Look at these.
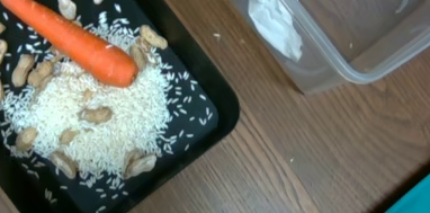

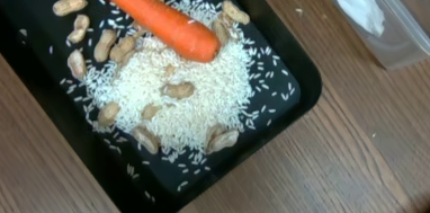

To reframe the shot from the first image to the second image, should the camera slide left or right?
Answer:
left
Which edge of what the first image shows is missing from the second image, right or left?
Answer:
right
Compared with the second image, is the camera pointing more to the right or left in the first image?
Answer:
right
